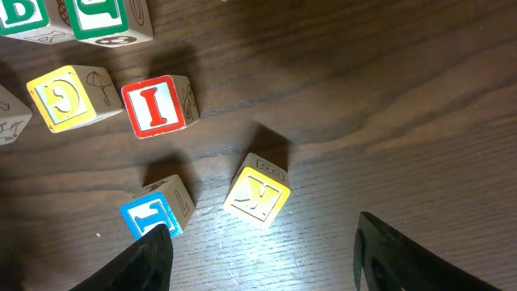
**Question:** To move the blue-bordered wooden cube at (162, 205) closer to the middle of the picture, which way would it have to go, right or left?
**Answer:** right

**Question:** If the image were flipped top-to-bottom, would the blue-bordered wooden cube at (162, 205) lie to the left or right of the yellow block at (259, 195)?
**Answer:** left

